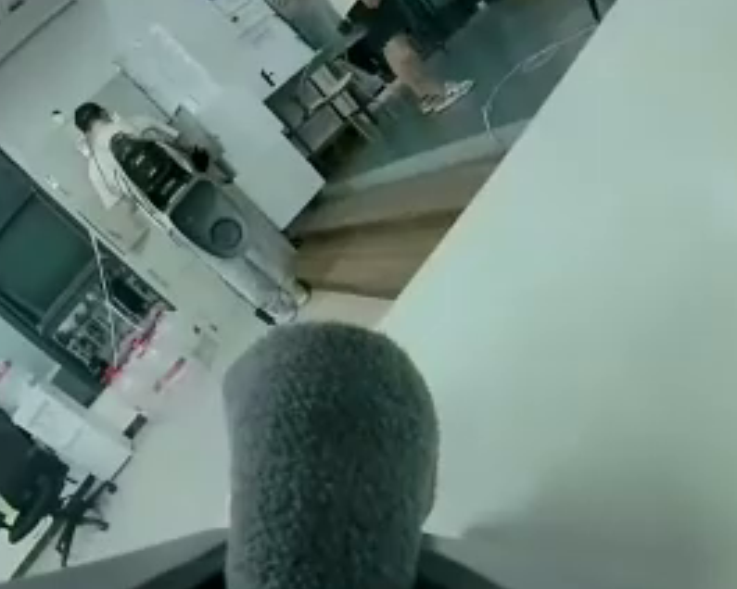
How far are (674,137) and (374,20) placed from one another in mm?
2318

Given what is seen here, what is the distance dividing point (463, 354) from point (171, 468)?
2504mm

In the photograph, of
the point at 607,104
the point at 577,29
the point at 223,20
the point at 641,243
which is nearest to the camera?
the point at 641,243

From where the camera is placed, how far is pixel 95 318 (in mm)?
2953

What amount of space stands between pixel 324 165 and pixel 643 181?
129.81 inches

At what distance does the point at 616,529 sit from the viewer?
9.1 centimetres

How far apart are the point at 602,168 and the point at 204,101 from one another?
301.7 centimetres

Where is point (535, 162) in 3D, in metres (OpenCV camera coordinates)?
(0.104, -0.082, 0.251)

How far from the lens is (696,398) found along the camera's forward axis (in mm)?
102

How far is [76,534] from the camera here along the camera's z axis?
215.4 centimetres

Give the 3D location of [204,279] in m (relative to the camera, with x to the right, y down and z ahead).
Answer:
(-1.113, -0.112, 2.727)

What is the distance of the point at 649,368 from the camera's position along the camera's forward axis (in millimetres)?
118

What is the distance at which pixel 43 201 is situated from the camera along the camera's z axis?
105.29 inches

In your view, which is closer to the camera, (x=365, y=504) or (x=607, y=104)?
(x=365, y=504)

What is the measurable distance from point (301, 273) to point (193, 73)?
5.709 feet

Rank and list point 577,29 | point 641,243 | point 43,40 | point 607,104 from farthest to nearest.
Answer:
point 43,40
point 577,29
point 607,104
point 641,243

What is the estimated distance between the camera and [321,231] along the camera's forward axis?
8.621 ft

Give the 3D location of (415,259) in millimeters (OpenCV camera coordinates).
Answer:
(197, -144, 1747)

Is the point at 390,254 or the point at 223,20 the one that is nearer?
the point at 390,254

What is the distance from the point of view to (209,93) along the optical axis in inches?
109.68

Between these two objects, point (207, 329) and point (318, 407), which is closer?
point (318, 407)

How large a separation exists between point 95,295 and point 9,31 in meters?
2.13

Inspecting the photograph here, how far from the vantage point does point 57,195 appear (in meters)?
2.15
